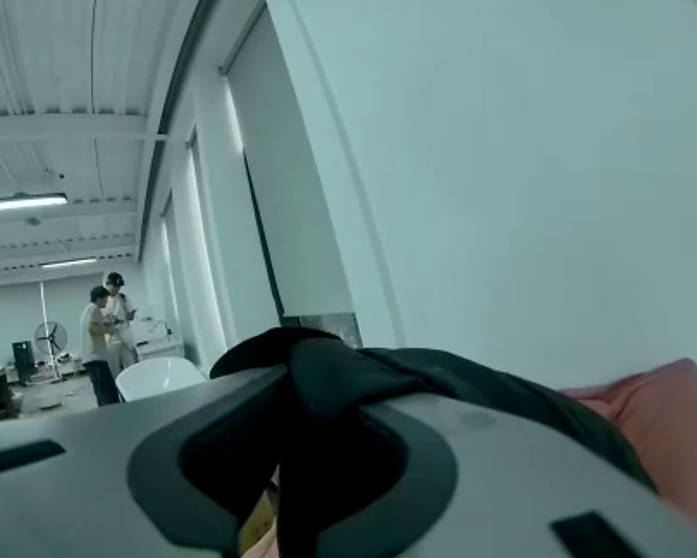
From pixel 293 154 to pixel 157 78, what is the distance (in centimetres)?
142.7

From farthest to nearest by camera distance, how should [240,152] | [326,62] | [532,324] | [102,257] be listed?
[102,257], [240,152], [326,62], [532,324]

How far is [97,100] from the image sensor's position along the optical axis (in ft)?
4.07

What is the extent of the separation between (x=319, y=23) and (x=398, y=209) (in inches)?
22.07

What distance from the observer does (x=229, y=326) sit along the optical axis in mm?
1175

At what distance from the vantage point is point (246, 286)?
1.21 m

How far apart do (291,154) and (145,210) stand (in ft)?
11.79

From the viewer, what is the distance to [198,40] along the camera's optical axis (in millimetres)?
1049

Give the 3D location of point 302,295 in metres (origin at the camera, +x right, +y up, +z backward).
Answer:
(-0.205, -0.075, -1.151)

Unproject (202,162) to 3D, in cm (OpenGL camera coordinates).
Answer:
(-77.1, 61.7, -115.3)

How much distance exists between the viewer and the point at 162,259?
315.3 centimetres

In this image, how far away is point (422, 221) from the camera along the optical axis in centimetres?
47.4

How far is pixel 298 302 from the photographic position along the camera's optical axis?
3.872ft

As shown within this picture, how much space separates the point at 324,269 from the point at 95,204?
4.07 meters

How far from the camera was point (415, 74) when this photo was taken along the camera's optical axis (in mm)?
401

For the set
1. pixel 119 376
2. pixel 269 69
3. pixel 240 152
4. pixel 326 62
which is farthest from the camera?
pixel 119 376

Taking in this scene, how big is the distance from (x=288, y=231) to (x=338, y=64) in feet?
2.42

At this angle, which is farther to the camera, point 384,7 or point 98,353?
point 98,353

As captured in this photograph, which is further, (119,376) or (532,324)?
(119,376)

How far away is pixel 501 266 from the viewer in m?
0.40

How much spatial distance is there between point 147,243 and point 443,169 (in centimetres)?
485.0

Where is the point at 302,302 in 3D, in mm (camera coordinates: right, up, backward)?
(-206, -107, -1161)

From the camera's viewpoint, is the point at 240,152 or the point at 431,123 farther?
the point at 240,152
